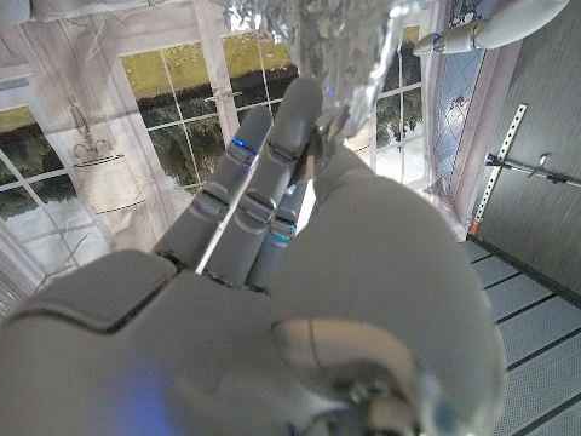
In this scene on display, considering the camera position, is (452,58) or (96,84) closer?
(96,84)

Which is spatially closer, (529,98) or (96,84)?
(96,84)

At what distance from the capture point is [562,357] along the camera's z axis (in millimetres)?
1454

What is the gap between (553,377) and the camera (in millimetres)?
1397

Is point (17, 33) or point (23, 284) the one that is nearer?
point (17, 33)

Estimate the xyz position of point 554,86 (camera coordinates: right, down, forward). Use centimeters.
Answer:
(140.2, -64.3, 153.7)

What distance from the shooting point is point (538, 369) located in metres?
1.432

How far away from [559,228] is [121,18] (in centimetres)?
223.8

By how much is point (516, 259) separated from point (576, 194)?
0.536 meters

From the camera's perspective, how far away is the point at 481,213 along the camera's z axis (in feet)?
6.856

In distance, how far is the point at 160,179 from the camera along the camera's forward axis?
0.608 m

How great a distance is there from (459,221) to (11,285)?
4.572 ft

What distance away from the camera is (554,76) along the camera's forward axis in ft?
5.013

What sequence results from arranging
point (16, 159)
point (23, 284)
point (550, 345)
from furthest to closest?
1. point (550, 345)
2. point (23, 284)
3. point (16, 159)

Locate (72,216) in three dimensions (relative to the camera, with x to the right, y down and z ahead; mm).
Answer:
(-505, -3, 594)

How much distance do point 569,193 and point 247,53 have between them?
192.7 centimetres

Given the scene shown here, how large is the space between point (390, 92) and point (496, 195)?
1.723 meters

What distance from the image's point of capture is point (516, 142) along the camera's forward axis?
5.795 feet

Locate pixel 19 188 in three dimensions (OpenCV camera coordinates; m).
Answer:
(-0.571, -0.057, 0.539)

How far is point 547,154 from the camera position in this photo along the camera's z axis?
1637 mm

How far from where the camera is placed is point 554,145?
1595 mm

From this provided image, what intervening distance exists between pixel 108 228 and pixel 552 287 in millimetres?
2373

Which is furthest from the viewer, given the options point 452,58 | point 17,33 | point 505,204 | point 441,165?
point 505,204
